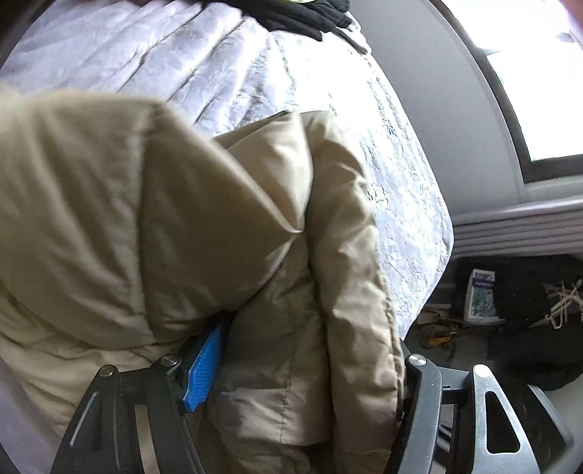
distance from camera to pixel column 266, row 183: 8.7 centimeters
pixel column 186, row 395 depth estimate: 6.2 centimeters
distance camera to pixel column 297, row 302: 9.4 centimeters
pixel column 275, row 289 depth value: 9.7 centimeters
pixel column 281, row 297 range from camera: 9.6 centimeters
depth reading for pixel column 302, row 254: 10.1 centimeters
